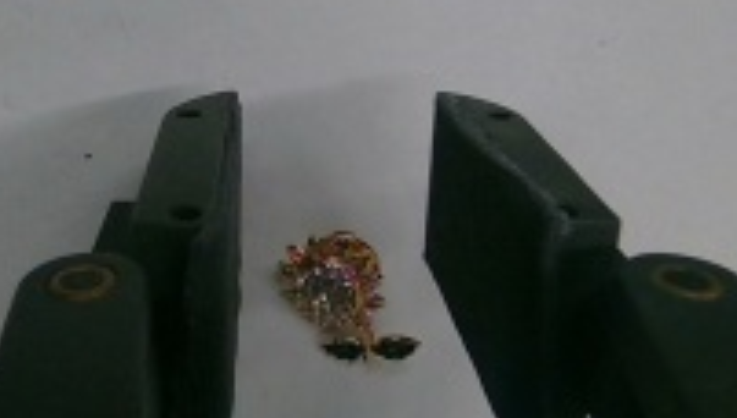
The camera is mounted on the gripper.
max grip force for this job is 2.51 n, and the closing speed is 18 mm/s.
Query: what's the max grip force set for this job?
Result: 2.51 n
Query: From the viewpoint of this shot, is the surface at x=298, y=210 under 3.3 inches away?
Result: no
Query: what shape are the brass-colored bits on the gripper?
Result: round, like rings
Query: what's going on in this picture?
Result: a sparkly piece of jewelry sits on a pale surface between the two dark jaws of a gripper.
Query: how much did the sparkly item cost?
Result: i can't tell its price from the photo.
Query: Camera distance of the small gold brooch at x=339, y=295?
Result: 4.4 inches
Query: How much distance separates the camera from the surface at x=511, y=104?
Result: 5.4 inches
